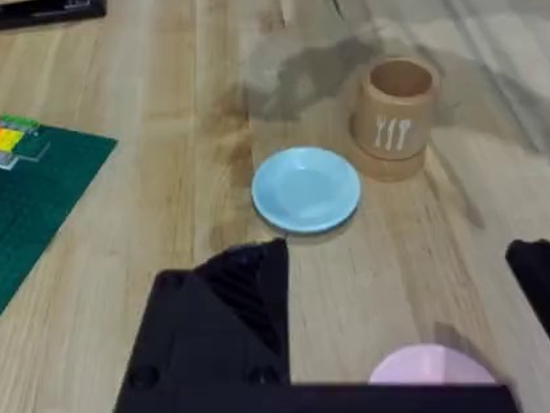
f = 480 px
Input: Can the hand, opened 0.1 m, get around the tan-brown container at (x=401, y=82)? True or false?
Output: True
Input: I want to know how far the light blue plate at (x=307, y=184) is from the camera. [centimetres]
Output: The depth of the light blue plate at (x=307, y=184) is 36.3 cm.
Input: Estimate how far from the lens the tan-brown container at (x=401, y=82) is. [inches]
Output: Looking through the camera, the tan-brown container at (x=401, y=82) is about 14.7 in away.
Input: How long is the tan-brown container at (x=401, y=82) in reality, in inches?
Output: The estimated length of the tan-brown container at (x=401, y=82) is 3.0 in.
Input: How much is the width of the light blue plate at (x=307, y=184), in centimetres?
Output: Side to side, the width of the light blue plate at (x=307, y=184) is about 7.9 cm.
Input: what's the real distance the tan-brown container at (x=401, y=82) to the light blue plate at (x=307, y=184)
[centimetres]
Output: Straight-line distance, the tan-brown container at (x=401, y=82) to the light blue plate at (x=307, y=184): 10.8 cm.
